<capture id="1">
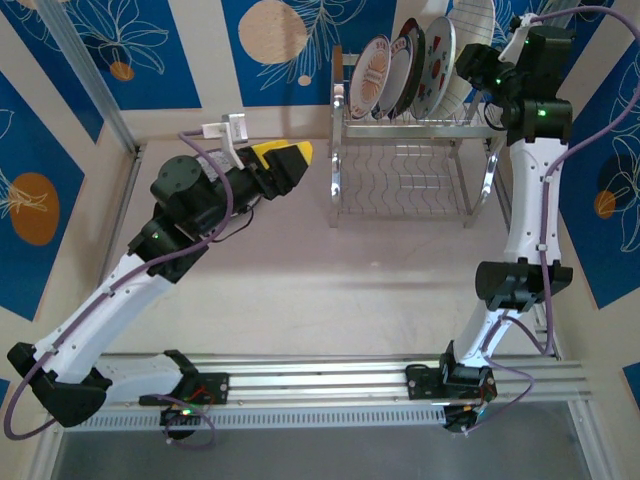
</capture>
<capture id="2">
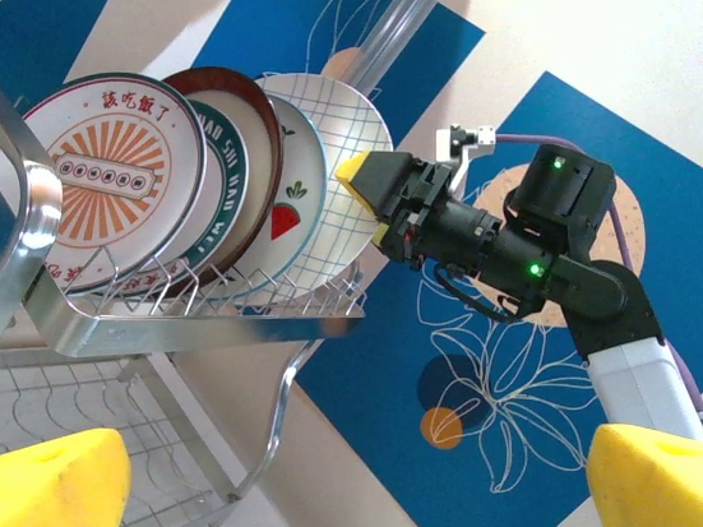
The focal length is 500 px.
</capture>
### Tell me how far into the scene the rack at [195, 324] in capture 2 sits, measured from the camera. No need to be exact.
The camera is 34 centimetres from the rack at [195, 324] in capture 2.

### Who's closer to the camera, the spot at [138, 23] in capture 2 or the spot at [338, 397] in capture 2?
That's the spot at [138, 23] in capture 2.

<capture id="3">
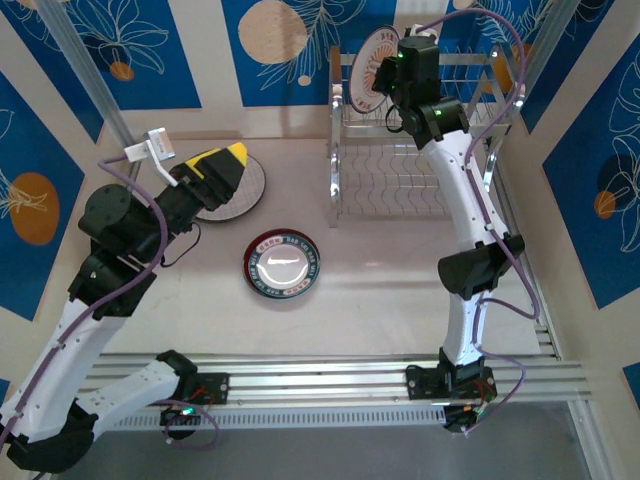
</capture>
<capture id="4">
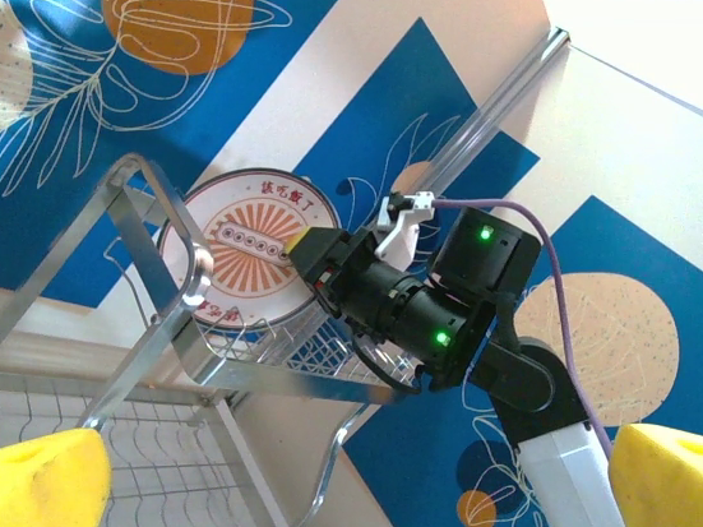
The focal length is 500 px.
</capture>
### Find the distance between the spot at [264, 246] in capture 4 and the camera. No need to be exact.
Somewhere near 49 centimetres.

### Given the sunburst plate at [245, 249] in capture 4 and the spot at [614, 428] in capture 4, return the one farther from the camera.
The spot at [614, 428] in capture 4 is the farther one.

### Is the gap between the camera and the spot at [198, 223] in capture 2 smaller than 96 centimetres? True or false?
True.

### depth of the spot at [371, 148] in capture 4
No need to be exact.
Roughly 83 centimetres from the viewpoint.

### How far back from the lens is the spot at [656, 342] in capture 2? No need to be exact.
Somewhere near 36 centimetres.

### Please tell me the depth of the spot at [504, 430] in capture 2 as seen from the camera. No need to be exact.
Depth: 69 centimetres.

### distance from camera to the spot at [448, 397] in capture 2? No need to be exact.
The camera is 73 centimetres from the spot at [448, 397] in capture 2.

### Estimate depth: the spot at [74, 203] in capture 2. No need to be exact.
The spot at [74, 203] in capture 2 sits about 36 centimetres away.

